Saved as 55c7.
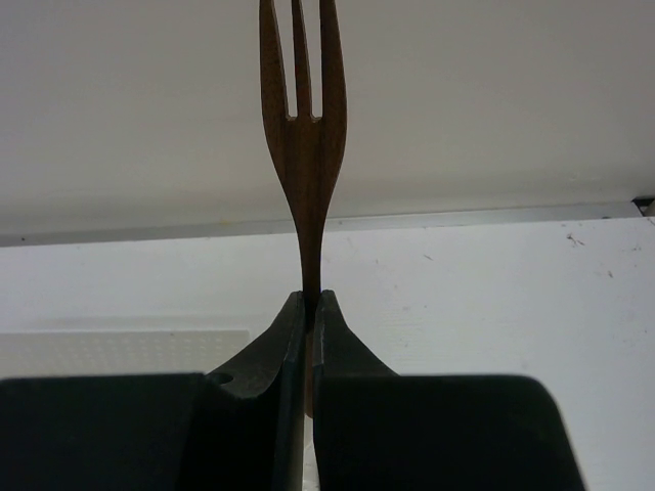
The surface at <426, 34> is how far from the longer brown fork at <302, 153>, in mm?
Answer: 220 mm
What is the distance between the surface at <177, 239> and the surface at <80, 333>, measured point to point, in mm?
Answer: 180 mm
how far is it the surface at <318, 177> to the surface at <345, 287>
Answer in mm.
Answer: 240 mm
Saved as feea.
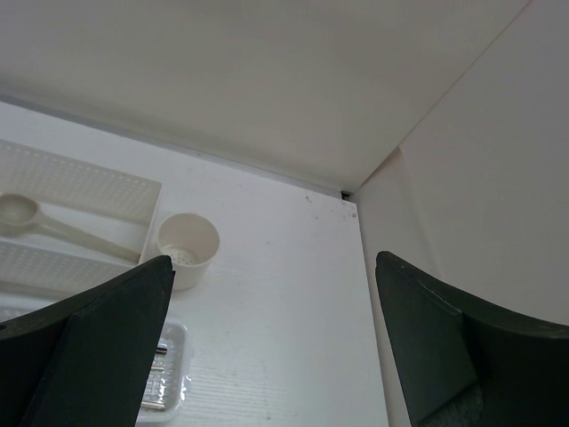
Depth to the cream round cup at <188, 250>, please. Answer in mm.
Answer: 485 mm
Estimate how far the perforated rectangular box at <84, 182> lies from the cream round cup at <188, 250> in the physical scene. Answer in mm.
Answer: 153 mm
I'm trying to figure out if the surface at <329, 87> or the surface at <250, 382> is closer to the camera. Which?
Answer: the surface at <250, 382>
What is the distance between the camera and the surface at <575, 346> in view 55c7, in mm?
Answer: 297 mm
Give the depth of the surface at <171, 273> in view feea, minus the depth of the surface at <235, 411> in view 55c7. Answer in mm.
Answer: 105 mm
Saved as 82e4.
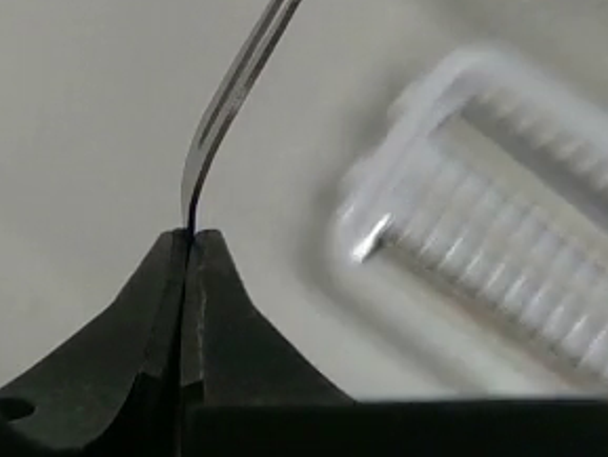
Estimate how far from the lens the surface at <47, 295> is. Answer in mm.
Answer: 336 mm
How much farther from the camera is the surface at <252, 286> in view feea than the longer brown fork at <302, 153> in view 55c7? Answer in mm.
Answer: 403 mm
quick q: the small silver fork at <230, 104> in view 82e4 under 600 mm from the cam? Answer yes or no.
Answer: yes
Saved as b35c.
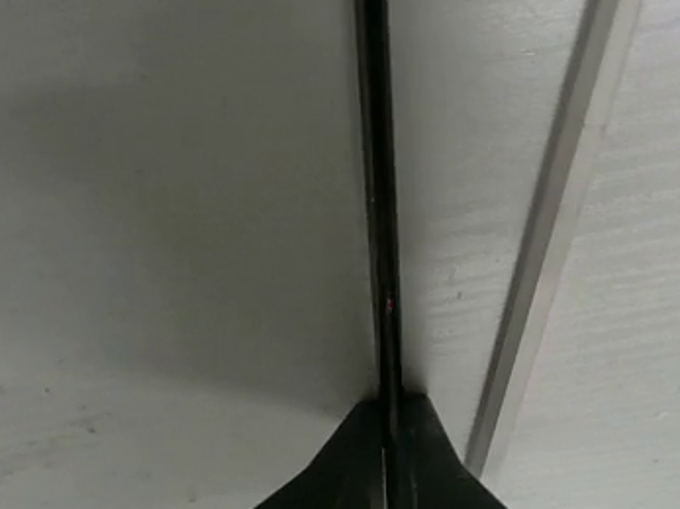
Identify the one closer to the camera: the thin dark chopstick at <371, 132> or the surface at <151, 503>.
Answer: the thin dark chopstick at <371, 132>
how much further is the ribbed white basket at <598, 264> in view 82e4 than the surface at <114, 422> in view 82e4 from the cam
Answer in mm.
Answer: 289 mm
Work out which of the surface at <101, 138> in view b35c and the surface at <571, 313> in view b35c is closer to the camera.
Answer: the surface at <101, 138> in view b35c
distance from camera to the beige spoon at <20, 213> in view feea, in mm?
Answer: 420 mm
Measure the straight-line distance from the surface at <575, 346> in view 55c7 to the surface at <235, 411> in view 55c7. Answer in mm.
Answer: 324 mm
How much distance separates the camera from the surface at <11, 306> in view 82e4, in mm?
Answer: 334 mm
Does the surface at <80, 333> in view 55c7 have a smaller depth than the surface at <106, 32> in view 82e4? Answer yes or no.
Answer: yes
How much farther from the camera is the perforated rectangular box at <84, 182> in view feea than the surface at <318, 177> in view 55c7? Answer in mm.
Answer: 317 mm
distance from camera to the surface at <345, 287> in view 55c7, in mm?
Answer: 345 mm
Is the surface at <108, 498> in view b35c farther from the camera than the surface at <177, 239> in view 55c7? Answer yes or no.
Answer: no
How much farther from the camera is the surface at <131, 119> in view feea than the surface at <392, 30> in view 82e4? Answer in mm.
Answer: 213 mm
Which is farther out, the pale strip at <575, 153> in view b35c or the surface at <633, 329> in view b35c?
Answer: the surface at <633, 329> in view b35c
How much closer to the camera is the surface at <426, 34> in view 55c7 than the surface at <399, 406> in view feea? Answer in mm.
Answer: 207 mm
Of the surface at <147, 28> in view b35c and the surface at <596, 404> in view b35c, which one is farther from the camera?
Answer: the surface at <596, 404> in view b35c
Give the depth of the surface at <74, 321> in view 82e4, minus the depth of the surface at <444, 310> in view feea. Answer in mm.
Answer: 251 mm
